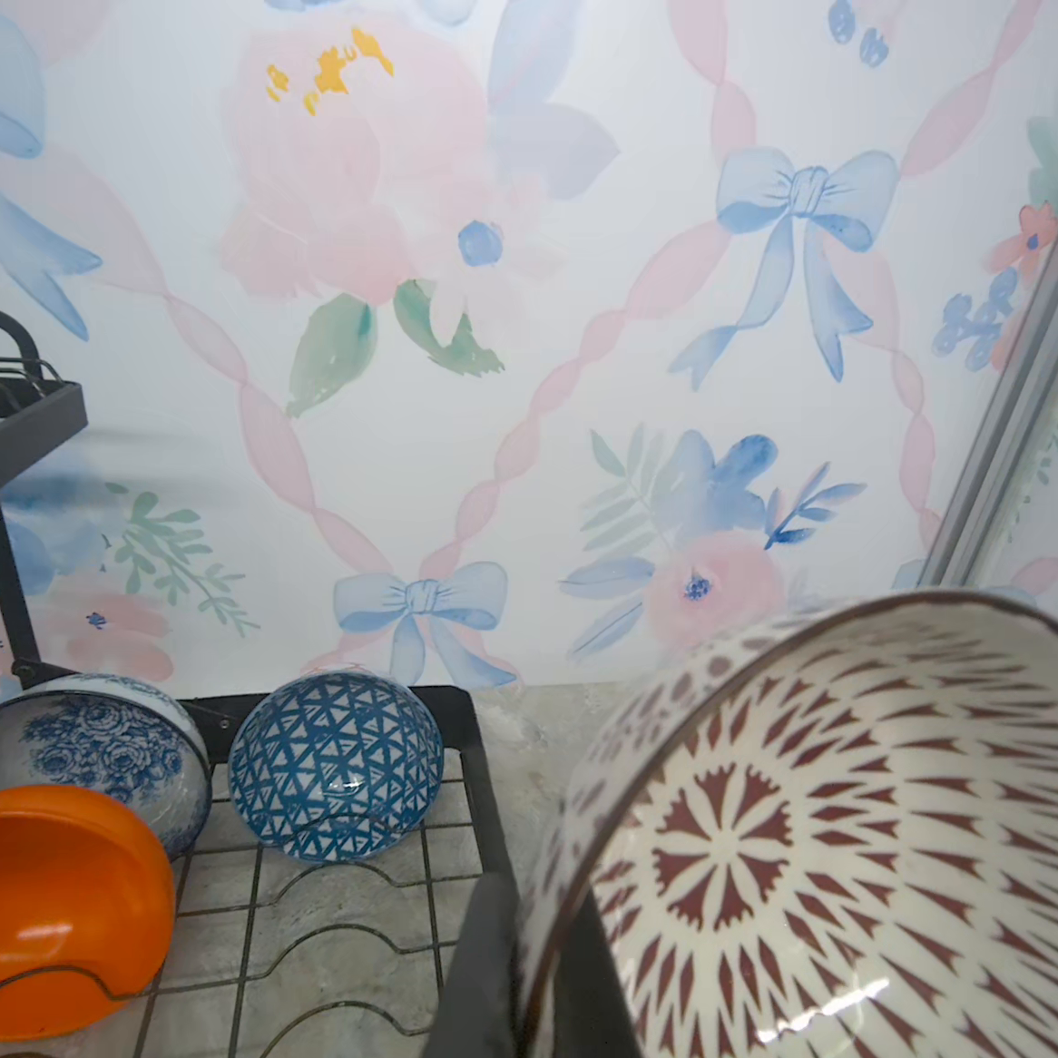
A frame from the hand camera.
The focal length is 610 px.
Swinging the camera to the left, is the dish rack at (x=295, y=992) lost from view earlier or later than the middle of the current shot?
Later.
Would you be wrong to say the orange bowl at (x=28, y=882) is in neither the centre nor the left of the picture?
Yes.
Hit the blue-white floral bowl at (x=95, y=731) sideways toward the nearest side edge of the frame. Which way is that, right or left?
Left.
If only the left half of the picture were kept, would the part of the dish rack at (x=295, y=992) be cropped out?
No.
